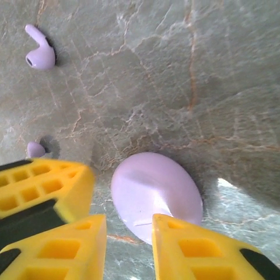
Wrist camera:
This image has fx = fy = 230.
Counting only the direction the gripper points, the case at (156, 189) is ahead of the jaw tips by 10 mm.
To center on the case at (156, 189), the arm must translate right.
